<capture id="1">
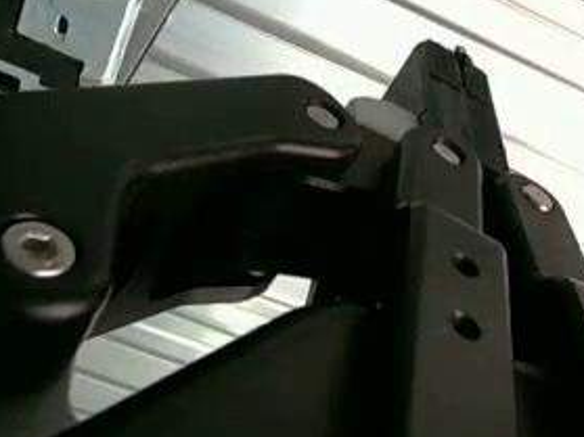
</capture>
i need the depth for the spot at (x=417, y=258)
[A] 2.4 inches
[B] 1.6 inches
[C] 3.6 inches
[C]
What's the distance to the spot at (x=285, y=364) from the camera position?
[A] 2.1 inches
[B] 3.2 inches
[B]
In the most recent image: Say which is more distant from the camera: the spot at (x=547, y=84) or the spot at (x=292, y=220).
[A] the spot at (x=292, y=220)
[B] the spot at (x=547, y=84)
[B]
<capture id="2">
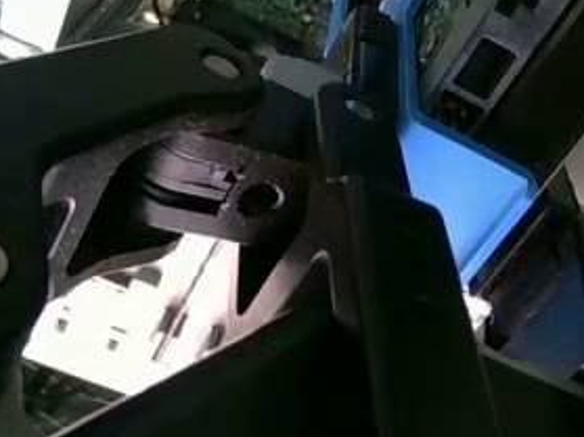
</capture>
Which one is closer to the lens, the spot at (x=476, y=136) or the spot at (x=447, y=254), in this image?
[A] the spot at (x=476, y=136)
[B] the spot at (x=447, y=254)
[B]
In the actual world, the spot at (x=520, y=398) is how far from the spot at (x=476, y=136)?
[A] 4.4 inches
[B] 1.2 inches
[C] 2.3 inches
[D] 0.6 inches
[C]
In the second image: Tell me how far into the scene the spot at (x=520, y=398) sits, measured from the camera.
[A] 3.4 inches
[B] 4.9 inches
[A]
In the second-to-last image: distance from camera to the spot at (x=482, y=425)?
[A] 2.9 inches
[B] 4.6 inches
[A]
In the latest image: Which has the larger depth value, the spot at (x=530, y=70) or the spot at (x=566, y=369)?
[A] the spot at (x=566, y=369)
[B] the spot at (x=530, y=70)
[B]
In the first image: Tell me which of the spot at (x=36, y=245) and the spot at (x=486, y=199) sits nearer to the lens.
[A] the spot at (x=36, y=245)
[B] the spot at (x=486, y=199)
[A]
